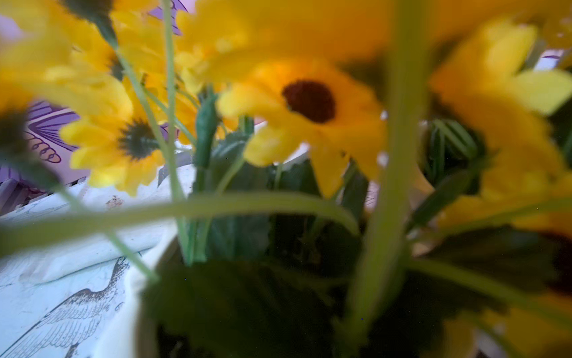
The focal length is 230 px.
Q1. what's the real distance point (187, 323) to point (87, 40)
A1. Around 9.5 centimetres

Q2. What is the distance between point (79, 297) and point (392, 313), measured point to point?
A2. Around 21.1 centimetres

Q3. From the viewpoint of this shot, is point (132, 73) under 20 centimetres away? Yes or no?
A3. Yes

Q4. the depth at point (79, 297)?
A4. Around 16.6 centimetres

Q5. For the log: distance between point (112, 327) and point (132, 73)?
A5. Around 8.0 centimetres

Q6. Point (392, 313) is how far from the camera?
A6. Around 6.9 centimetres

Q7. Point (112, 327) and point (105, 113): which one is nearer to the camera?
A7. Point (112, 327)

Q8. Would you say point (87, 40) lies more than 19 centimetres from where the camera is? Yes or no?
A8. No

